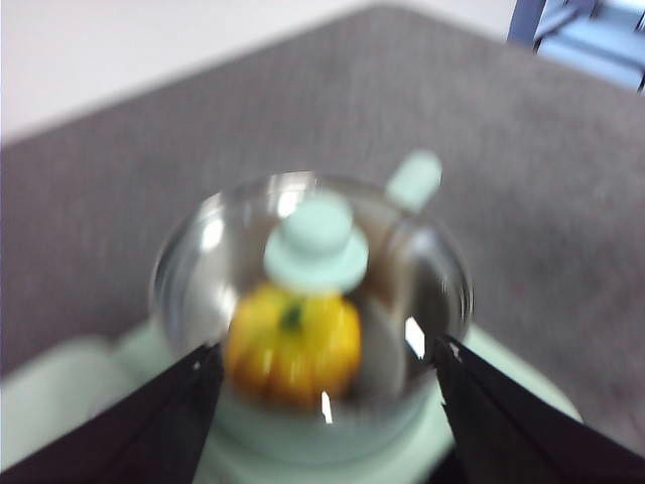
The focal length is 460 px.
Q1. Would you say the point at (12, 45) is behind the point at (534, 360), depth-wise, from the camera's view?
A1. Yes.

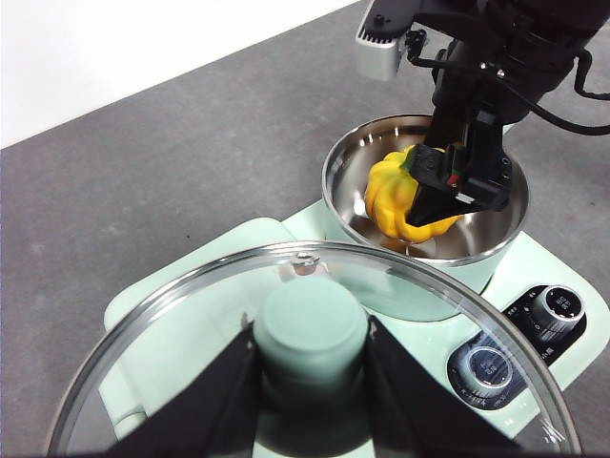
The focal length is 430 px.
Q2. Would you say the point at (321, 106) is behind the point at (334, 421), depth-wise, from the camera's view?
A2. Yes.

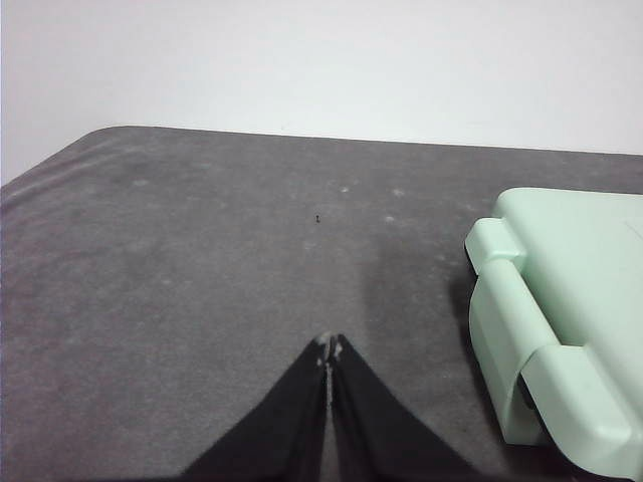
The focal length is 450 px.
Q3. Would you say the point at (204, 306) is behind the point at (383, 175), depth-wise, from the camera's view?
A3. No.

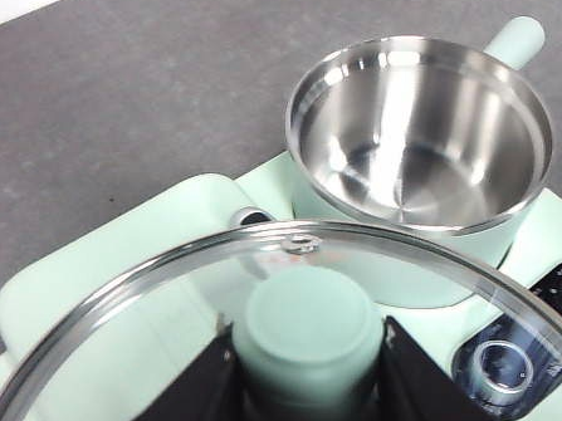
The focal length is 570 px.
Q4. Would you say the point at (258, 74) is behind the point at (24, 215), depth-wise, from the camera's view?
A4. Yes.

